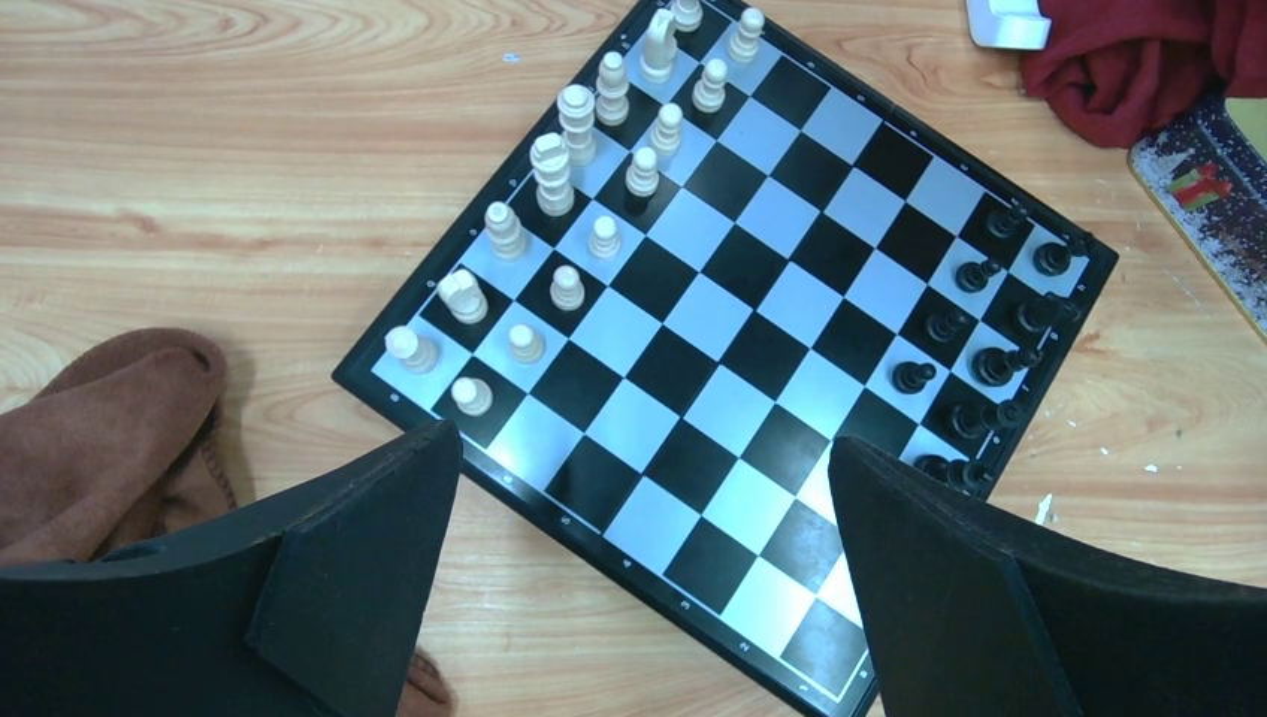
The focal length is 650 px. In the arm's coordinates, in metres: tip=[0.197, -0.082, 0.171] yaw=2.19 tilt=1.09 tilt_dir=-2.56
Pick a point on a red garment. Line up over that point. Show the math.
Red garment: pixel (1137, 56)
Where the gripper would land: (619, 476)
Error right in the image ≈ 0.253 m
Error up in the image ≈ 0.214 m
Image right, in the arm's axes = (cos(yaw), sin(yaw)) = (cos(2.19), sin(2.19)) = (-0.580, 0.814)
Image up, in the arm's axes = (-sin(yaw), cos(yaw)) = (-0.814, -0.580)
Move = error right · image right + error up · image up = 0.253 · (-0.580, 0.814) + 0.214 · (-0.814, -0.580) = (-0.321, 0.082) m
Target = tip + move = (0.197, -0.082) + (-0.321, 0.082) = (-0.124, 0.000) m
Length of the move = √((-0.321)² + 0.082²) = 0.331 m
Lined up before moving (within 0.02 m)? 0.331 ≥ 0.02, so no
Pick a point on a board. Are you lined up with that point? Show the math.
Board: pixel (649, 441)
Where the gripper would land: (619, 476)
Error right in the image ≈ 0.013 m
Error up in the image ≈ 0.017 m
Image right, in the arm's axes = (cos(yaw), sin(yaw)) = (cos(2.19), sin(2.19)) = (-0.580, 0.814)
Image up, in the arm's axes = (-sin(yaw), cos(yaw)) = (-0.814, -0.580)
Move = error right · image right + error up · image up = 0.013 · (-0.580, 0.814) + 0.017 · (-0.814, -0.580) = (-0.021, 0.001) m
Target = tip + move = (0.197, -0.082) + (-0.021, 0.001) = (0.176, -0.081) m
Length of the move = √((-0.021)² + 0.001²) = 0.021 m
Lined up (within 0.02 m)? 0.021 ≥ 0.02, so no
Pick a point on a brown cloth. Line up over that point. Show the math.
Brown cloth: pixel (112, 477)
Where the gripper would land: (619, 476)
Error right in the image ≈ -0.205 m
Error up in the image ≈ -0.007 m
Image right, in the arm's axes = (cos(yaw), sin(yaw)) = (cos(2.19), sin(2.19)) = (-0.580, 0.814)
Image up, in the arm's axes = (-sin(yaw), cos(yaw)) = (-0.814, -0.580)
Move = error right · image right + error up · image up = -0.205 · (-0.580, 0.814) + (-0.007) · (-0.814, -0.580) = (0.125, -0.163) m
Target = tip + move = (0.197, -0.082) + (0.125, -0.163) = (0.322, -0.245) m
Length of the move = √(0.125² + (-0.163)²) = 0.205 m
Lined up before moving (within 0.02 m)? 0.205 ≥ 0.02, so no
